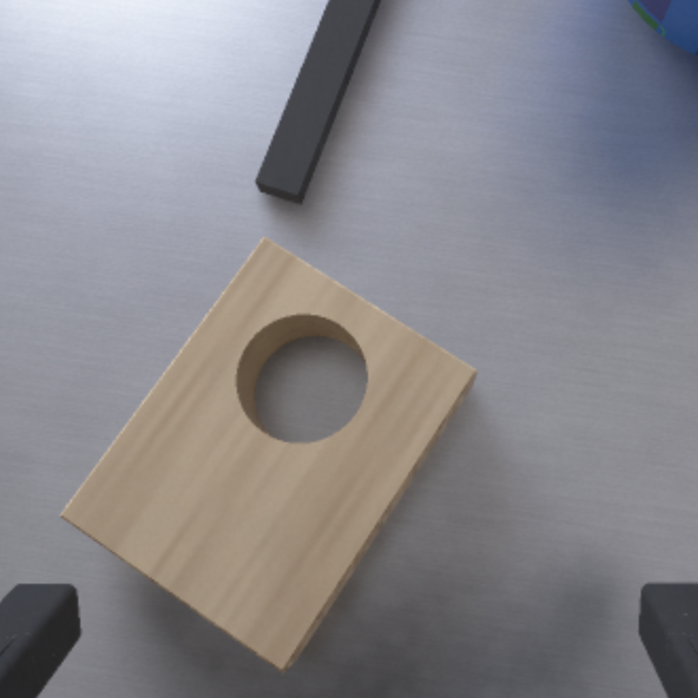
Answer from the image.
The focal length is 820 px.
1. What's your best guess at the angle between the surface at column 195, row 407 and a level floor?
0 deg
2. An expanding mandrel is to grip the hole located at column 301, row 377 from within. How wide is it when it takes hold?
1.0in
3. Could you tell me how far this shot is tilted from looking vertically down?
13 deg
